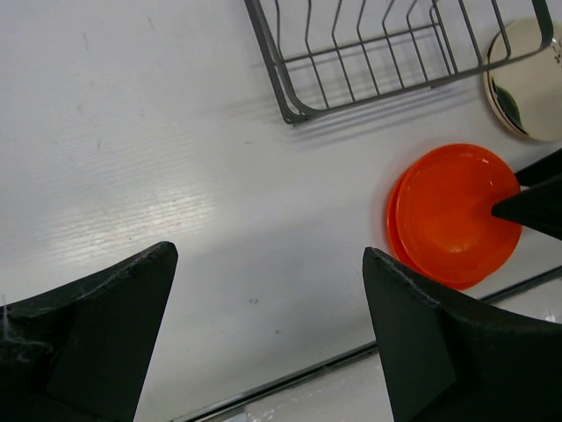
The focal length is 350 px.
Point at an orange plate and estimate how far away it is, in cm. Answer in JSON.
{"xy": [451, 235], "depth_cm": 38.8}
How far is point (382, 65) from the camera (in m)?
0.39
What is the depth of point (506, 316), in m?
0.08
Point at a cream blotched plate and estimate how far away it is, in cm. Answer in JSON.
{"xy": [525, 87], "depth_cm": 42.1}
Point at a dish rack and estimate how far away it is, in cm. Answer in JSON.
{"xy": [336, 54], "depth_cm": 37.5}
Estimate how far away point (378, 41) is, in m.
0.39
